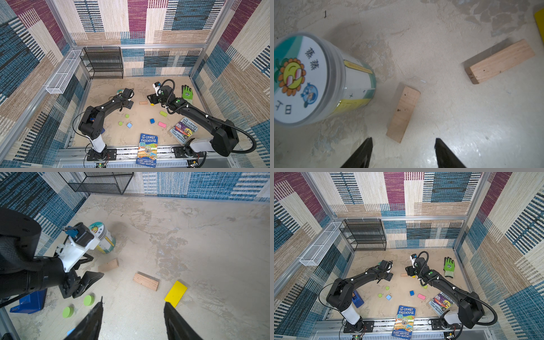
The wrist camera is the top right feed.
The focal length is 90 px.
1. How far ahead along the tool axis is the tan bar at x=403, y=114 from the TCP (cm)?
4.2cm
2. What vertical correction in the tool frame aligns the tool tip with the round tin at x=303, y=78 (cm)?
up by 5.2cm
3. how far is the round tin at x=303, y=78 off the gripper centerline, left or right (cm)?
left by 8.7cm
